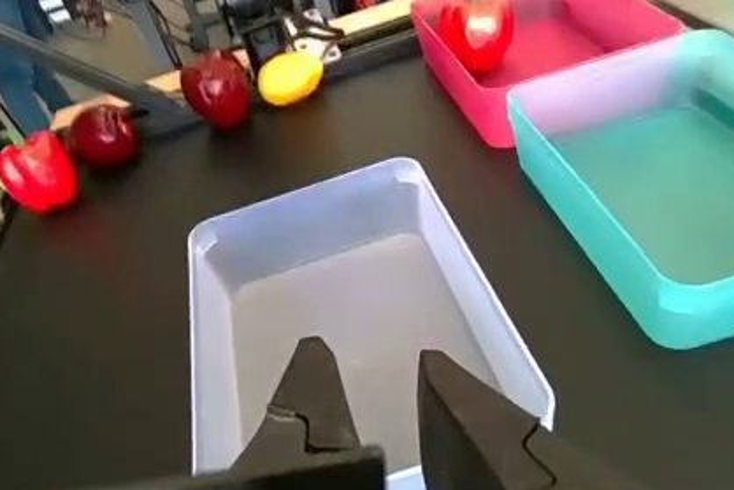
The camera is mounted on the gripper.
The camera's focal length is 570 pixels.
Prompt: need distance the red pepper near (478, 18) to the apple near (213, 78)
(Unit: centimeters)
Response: 32.4 centimeters

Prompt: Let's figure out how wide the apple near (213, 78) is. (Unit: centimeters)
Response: 9.4 centimeters

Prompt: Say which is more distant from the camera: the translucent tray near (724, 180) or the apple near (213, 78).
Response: the apple

